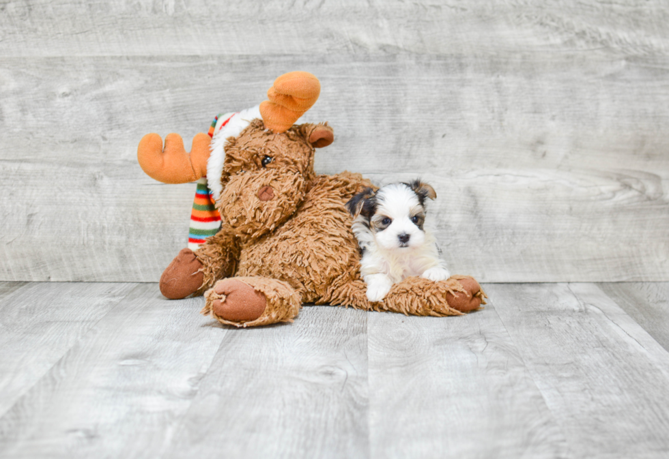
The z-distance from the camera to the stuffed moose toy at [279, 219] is 43 inches.
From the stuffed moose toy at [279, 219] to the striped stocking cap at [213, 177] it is 4 inches.
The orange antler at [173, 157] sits 43 inches from the camera.
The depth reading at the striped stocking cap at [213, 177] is 44 inches.
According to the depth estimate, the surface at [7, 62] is 49 inches from the camera.
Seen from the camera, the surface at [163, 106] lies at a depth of 49 inches.
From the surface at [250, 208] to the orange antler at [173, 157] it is 5 inches.
